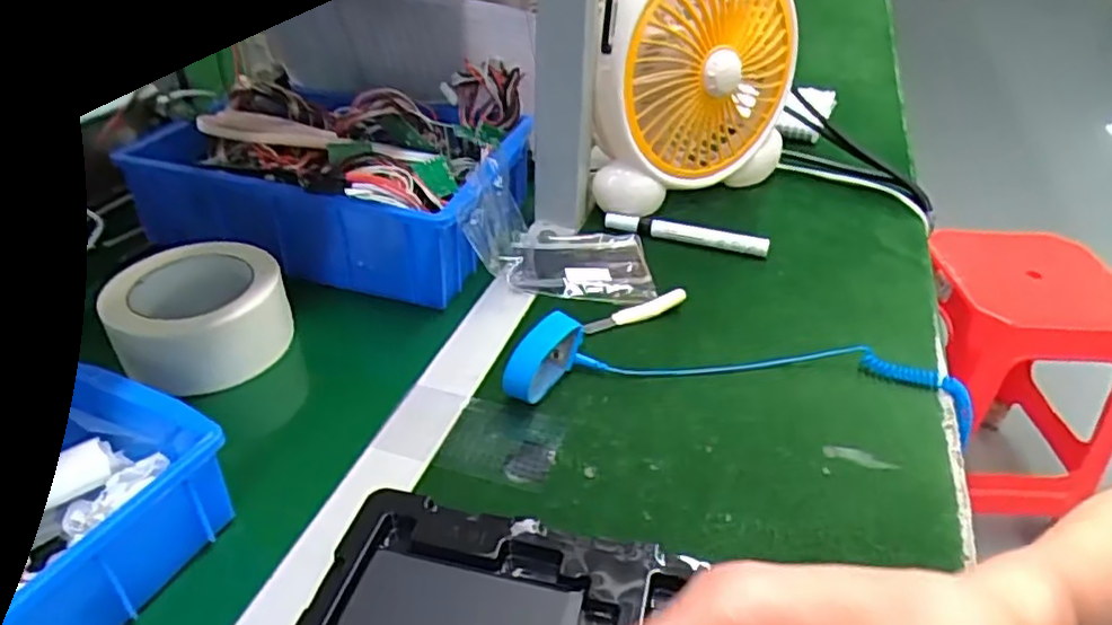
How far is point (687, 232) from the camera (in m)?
0.615
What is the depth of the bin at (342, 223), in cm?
60.9
